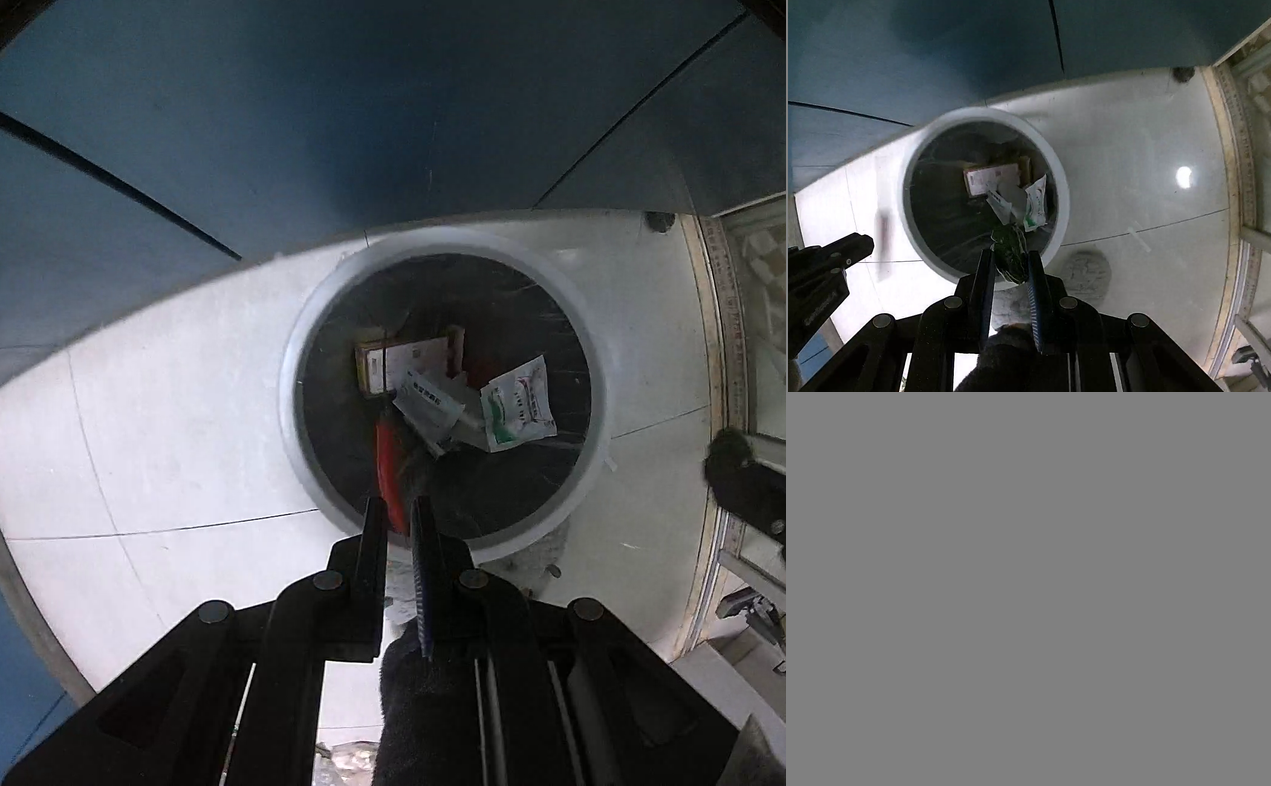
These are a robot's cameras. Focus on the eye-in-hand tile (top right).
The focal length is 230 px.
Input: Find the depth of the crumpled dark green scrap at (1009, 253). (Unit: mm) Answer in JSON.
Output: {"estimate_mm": 124}
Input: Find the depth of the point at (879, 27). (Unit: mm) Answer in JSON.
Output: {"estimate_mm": 143}
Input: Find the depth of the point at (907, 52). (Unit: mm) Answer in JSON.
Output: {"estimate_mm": 206}
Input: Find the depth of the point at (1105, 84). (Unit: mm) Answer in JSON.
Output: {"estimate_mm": 497}
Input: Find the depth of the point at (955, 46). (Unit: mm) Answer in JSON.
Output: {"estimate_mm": 229}
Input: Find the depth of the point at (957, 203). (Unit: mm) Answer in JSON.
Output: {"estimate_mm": 439}
